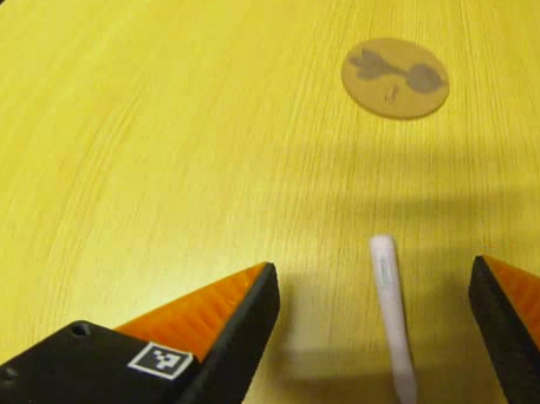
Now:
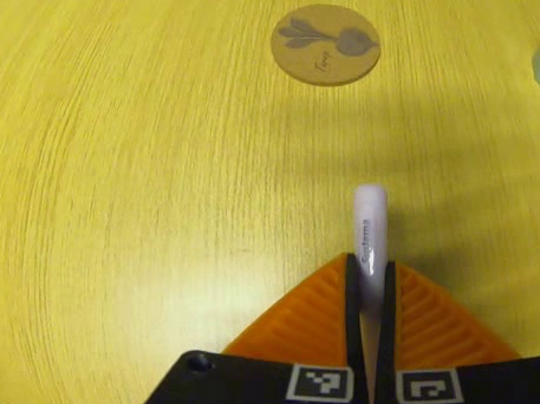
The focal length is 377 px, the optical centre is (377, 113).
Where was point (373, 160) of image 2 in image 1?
[437, 195]
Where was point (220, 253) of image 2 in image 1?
hidden
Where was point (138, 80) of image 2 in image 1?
[203, 92]
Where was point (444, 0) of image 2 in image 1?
[511, 44]
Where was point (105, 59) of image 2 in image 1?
[169, 66]
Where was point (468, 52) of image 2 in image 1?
[532, 97]
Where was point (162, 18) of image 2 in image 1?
[232, 33]
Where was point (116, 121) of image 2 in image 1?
[174, 129]
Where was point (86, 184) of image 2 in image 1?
[134, 188]
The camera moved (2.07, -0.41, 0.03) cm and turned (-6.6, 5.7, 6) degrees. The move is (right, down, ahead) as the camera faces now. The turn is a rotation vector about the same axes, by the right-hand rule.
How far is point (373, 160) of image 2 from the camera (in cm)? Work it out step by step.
Same point in image 1: (437, 195)
Lens distortion: too large to triangulate
Depth by eye ≈ 24.1 cm
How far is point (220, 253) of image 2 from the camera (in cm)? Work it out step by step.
Same point in image 1: hidden, so can't triangulate
Depth by eye ≈ 18.7 cm
